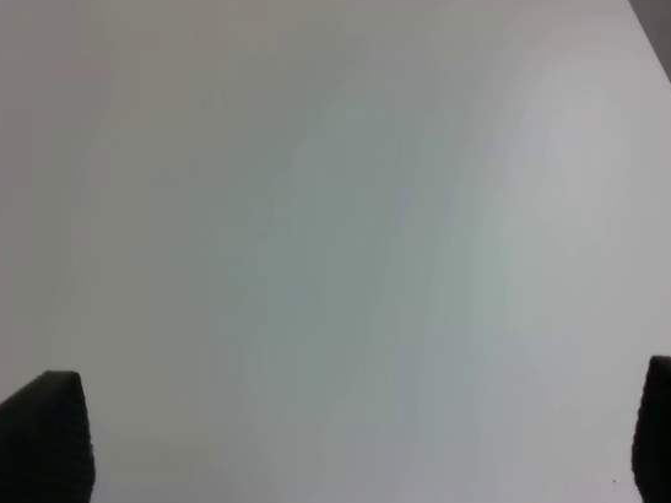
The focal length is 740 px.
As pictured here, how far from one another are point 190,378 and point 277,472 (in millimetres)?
68

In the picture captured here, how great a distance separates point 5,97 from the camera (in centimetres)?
49.9

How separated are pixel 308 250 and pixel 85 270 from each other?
0.13 meters

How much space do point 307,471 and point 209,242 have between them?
147 millimetres

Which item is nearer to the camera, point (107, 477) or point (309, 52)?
point (107, 477)

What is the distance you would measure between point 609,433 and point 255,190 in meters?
0.24

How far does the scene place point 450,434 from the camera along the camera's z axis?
36.9 centimetres

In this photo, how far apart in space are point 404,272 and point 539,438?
115 millimetres

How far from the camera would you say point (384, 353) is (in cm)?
39.4

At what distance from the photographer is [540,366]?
39.2 centimetres

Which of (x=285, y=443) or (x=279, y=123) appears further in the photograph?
(x=279, y=123)

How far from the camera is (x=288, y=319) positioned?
40.5 cm

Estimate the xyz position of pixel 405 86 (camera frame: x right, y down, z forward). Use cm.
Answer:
(4.8, -11.4, 51.1)

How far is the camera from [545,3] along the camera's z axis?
0.56 metres

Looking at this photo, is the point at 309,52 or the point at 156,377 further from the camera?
the point at 309,52

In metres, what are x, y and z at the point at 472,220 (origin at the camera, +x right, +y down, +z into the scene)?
(0.083, -0.019, 0.447)

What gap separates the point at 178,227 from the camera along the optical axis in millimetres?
438

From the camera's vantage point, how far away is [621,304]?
413mm

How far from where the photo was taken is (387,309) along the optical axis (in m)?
0.41

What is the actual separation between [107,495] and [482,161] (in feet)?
0.96

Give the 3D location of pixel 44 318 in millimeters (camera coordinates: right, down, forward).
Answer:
(-156, 36, 403)
